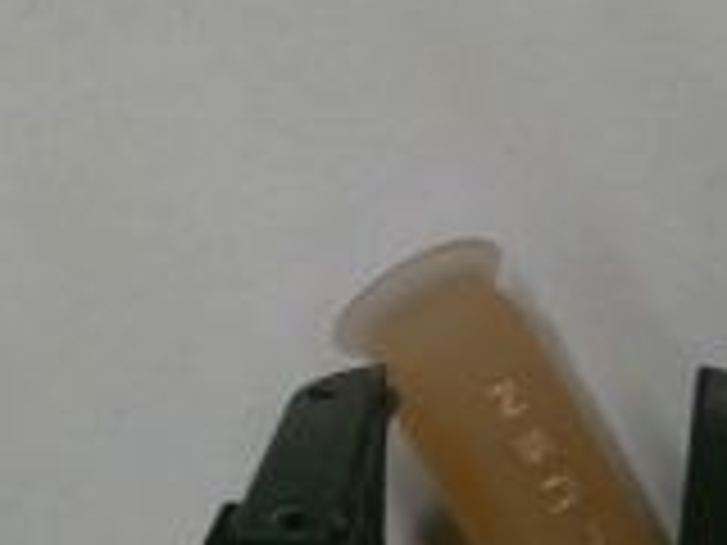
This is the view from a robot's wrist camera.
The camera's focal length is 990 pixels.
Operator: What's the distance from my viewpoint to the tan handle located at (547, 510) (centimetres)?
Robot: 8.8 cm
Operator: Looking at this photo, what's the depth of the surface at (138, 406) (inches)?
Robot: 4.8 in
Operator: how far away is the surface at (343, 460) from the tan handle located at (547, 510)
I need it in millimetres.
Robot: 23 mm
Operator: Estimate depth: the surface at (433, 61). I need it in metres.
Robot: 0.136 m
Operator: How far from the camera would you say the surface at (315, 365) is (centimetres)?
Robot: 12.0 cm
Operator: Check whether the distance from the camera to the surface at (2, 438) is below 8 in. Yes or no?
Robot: yes
